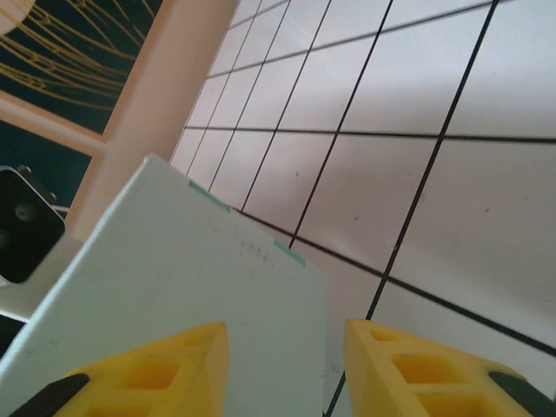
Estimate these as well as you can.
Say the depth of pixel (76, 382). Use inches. Roughly 2.4 in from the viewpoint.
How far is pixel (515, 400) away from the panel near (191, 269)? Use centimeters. I'd say 9.1 cm.
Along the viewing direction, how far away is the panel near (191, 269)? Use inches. The panel near (191, 269) sits about 4.5 in away.
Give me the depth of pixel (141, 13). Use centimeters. Looks like 62.0 cm.
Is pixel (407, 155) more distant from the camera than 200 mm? Yes
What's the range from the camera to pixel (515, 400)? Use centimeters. Roughly 5.4 cm.
